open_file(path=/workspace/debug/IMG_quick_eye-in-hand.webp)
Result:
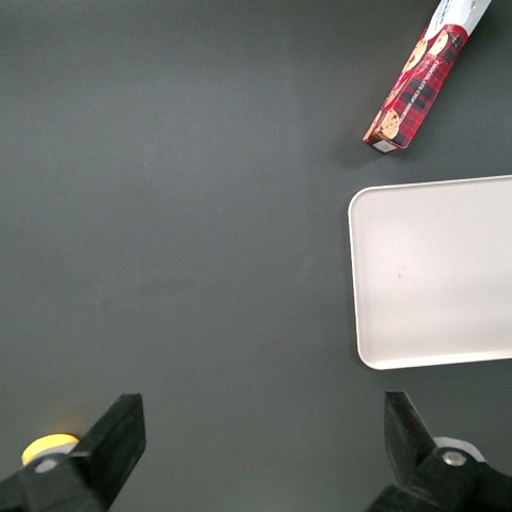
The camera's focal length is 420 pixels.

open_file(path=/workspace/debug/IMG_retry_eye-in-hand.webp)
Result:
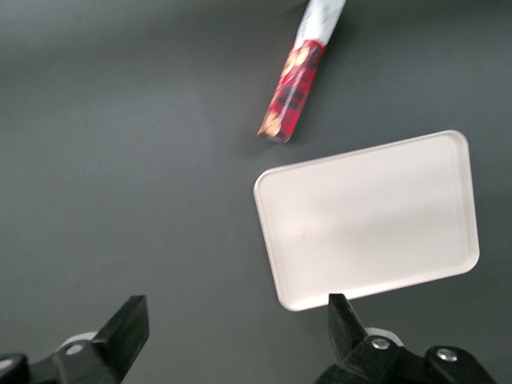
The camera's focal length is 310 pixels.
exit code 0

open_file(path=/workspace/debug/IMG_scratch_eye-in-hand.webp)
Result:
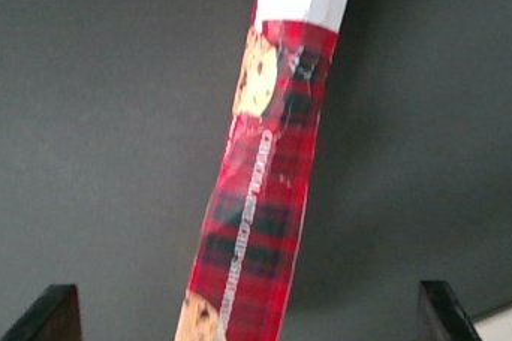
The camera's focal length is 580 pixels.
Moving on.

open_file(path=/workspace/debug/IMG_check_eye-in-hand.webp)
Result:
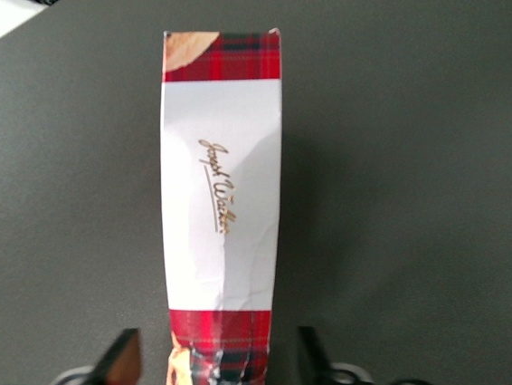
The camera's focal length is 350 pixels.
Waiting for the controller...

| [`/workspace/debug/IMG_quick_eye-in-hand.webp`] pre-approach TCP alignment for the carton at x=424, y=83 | Right by 16.7cm, up by 20.1cm |
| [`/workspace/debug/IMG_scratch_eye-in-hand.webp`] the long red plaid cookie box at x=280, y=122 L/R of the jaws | Right |
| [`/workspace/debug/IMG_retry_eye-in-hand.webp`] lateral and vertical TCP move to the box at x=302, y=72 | Right by 7.5cm, up by 17.8cm |
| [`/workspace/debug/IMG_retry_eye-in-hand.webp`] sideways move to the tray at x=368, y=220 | Right by 21.1cm |
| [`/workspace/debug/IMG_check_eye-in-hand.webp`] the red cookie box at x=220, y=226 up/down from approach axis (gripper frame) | Up by 6.0cm |
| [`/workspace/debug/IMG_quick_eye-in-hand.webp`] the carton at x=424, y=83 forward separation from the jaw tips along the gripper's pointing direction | 34.4cm |
